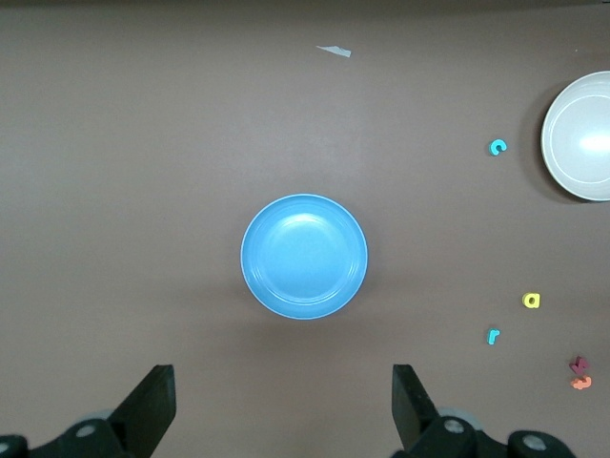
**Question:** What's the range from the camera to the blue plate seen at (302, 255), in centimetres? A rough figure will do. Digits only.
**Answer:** 60

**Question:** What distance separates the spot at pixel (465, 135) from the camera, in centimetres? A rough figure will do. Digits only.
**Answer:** 59

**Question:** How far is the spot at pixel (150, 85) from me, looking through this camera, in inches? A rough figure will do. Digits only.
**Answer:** 23

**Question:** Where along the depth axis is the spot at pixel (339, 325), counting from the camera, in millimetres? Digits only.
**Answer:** 611

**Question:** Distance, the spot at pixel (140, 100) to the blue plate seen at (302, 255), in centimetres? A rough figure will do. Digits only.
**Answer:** 35

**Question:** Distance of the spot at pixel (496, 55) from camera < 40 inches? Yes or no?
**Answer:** yes

